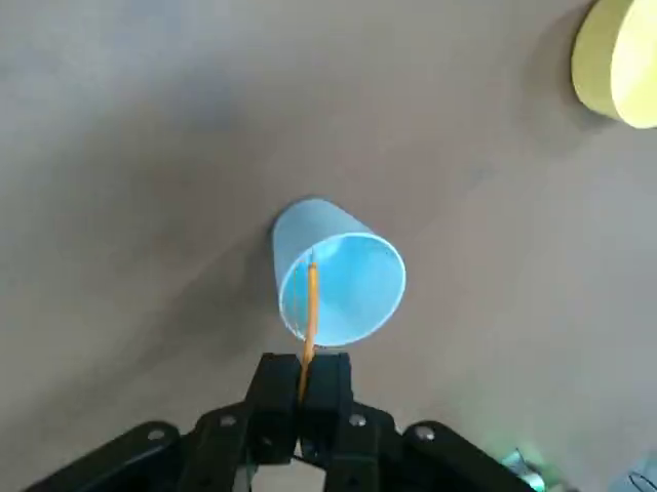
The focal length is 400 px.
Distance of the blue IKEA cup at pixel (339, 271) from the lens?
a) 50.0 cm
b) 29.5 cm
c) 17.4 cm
b)

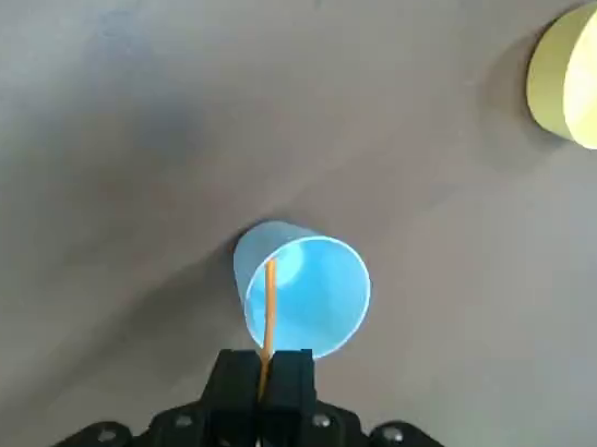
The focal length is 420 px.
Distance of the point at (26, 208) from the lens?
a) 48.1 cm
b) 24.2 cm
b)

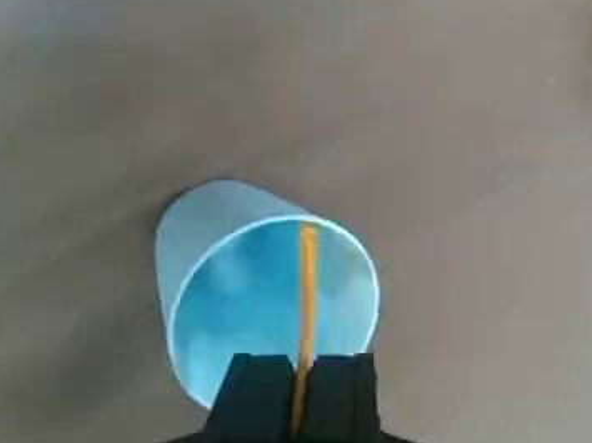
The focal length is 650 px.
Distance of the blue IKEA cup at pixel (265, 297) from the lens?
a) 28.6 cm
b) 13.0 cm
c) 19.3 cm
a)

